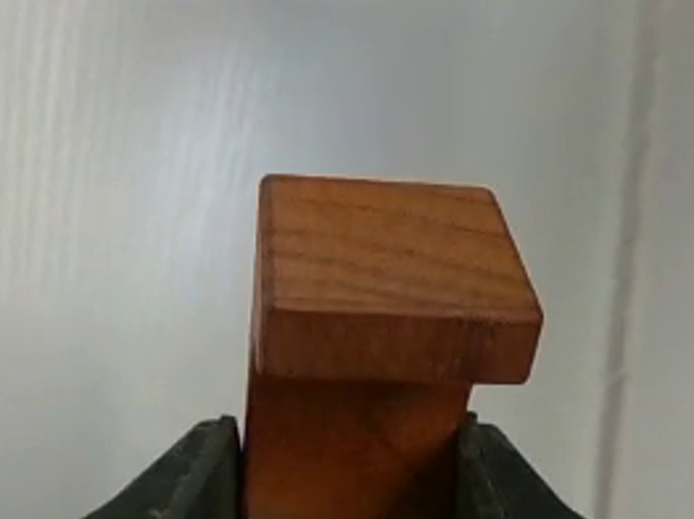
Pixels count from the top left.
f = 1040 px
What is the distance between the camera and the spot at (523,409)? I need it in centimetres. Number only.
Answer: 37.3
Tell me the distance from the viewpoint to the spot at (296,35). I need it in centimetres. Number only.
Answer: 33.3
Taking the spot at (51,111) as the closer one, how much farther is the spot at (687,404)? I need it in centimetres. Number only.
Answer: 12.3
Need depth of the spot at (265,140) from the camera. I need it in centimetres. Number only.
Answer: 32.4
Compute the depth of the spot at (106,346) in camera coordinates. I need it in centimetres. Number only.
Answer: 29.3
What's the depth of the spot at (602,127) in this frame? I need it in centimetres. Number only.
Answer: 40.4
Distance, the spot at (687,404) to the spot at (523,409)? I need it in centimetres. Number only.
Answer: 8.4
